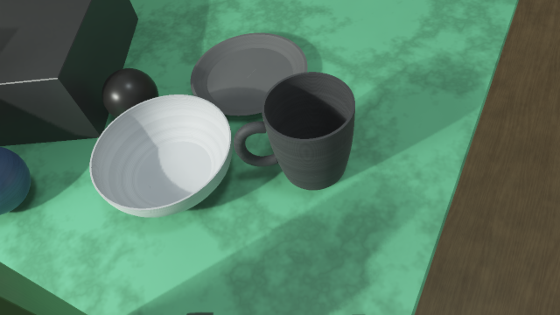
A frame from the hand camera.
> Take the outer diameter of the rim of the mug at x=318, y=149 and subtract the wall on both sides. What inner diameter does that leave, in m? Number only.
0.07
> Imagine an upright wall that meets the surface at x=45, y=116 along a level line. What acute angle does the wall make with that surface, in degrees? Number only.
0
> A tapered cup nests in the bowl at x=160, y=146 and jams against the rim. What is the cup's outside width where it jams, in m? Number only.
0.13
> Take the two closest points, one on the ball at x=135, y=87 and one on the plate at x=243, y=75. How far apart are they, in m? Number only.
0.04
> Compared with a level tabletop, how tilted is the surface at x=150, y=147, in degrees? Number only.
30
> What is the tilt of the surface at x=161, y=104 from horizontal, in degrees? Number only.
82
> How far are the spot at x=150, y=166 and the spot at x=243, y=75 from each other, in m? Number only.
0.15
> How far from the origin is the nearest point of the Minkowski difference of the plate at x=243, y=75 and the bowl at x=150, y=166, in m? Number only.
0.02
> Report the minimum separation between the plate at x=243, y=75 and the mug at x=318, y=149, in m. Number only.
0.04
